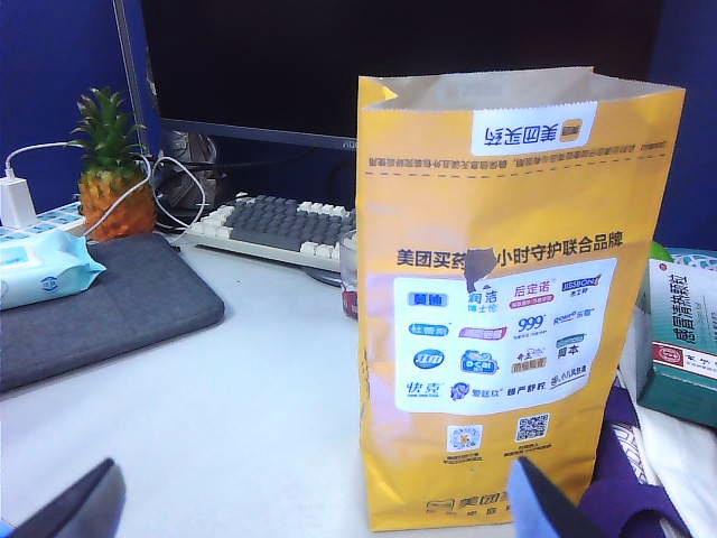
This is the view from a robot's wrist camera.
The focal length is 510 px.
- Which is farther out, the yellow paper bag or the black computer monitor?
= black computer monitor
